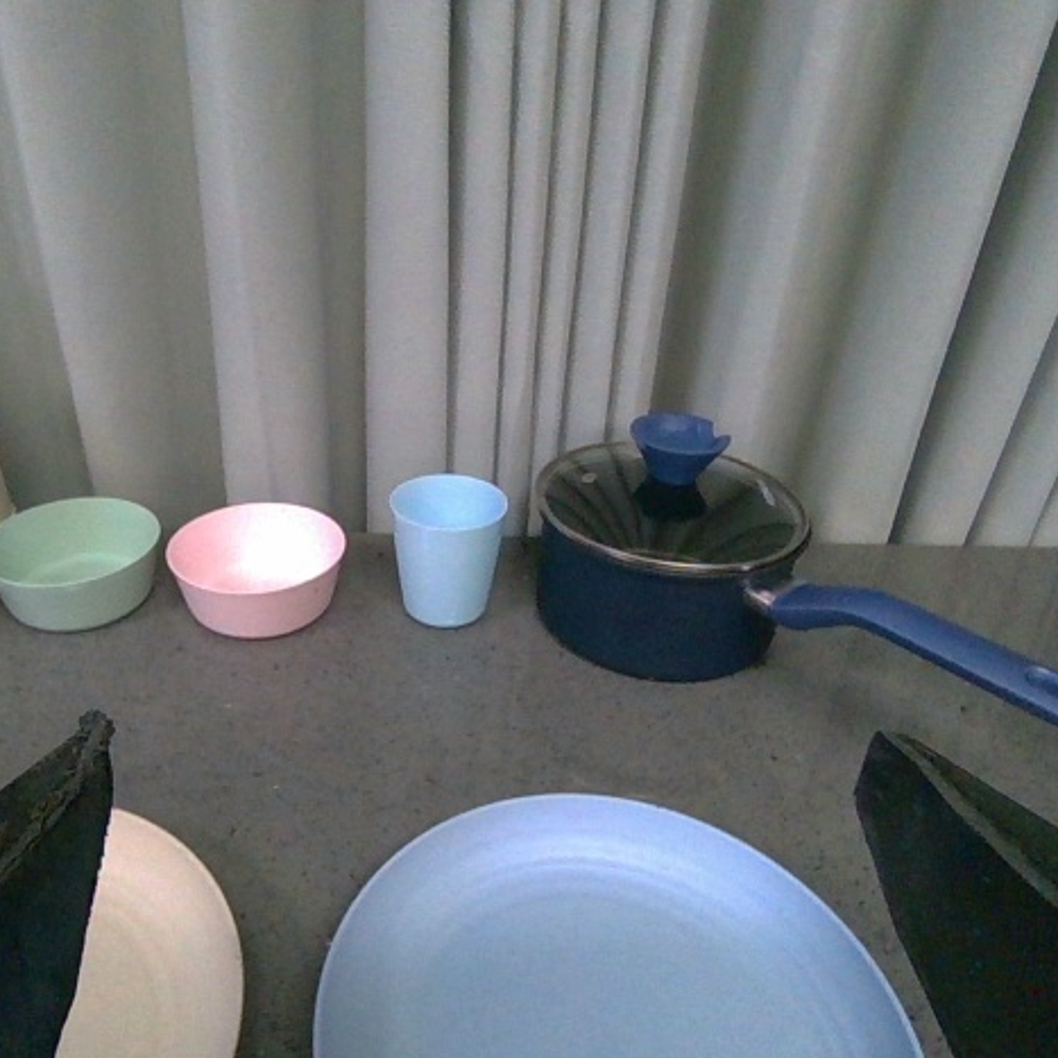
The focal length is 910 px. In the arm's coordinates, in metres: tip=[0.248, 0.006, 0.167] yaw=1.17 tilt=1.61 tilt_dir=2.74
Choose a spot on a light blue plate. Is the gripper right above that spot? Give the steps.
Light blue plate: at (619, 963)
Spot straight below the gripper: below the picture
Error right in the picture ≈ 0.076 m
Error up in the picture ≈ 0.178 m
Picture right, in the arm's axes = (cos(yaw), sin(yaw)) = (cos(1.17), sin(1.17)) = (0.390, 0.921)
Picture up, in the arm's axes = (-sin(yaw), cos(yaw)) = (-0.921, 0.390)
Move = error right × picture right + error up × picture up = 0.076 × (0.390, 0.921) + 0.178 × (-0.921, 0.390) = (-0.134, 0.139) m
Goal = tip + move = (0.248, 0.006) + (-0.134, 0.139) = (0.114, 0.145) m
Distance to move = √((-0.134)² + 0.139²) = 0.193 m
Lined up (within 0.02 m)? 0.193 ≥ 0.02, so no
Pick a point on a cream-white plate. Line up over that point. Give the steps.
Cream-white plate: at (166, 952)
Spot straight below the gripper: below the picture
Error right in the picture ≈ -0.114 m
Error up in the picture ≈ 0.173 m
Picture right, in the arm's axes = (cos(yaw), sin(yaw)) = (cos(1.17), sin(1.17)) = (0.390, 0.921)
Picture up, in the arm's axes = (-sin(yaw), cos(yaw)) = (-0.921, 0.390)
Move = error right × picture right + error up × picture up = -0.114 × (0.390, 0.921) + 0.173 × (-0.921, 0.390) = (-0.204, -0.038) m
Goal = tip + move = (0.248, 0.006) + (-0.204, -0.038) = (0.044, -0.032) m
Distance to move = √((-0.204)² + (-0.038)²) = 0.208 m
Lined up to begin with (within 0.02 m)? 0.208 ≥ 0.02, so no
